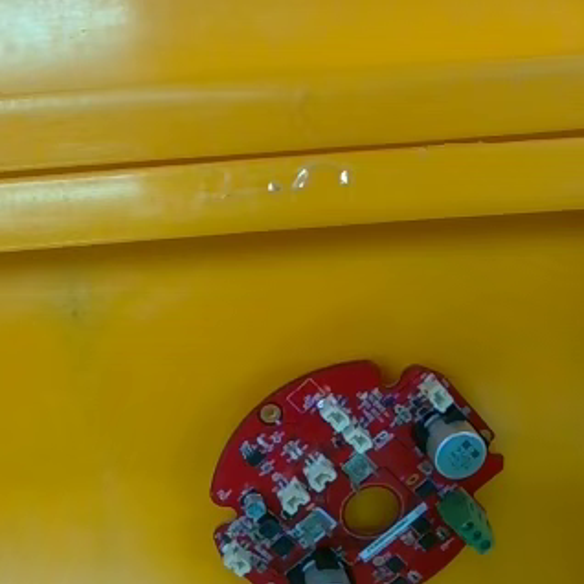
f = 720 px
> How wide is the green connector located at [458, 511] from the gripper's point of view (cm)? Leave out the unit.
1.1
> Work out how far the green connector located at [458, 511] is from the camera's viewpoint. Answer in cm. Leave out the unit.
23.3
> Please estimate how far the green connector located at [458, 511] lies from the circuit board located at [292, 474]. Answer in cm. Leave out the unit.
5.6
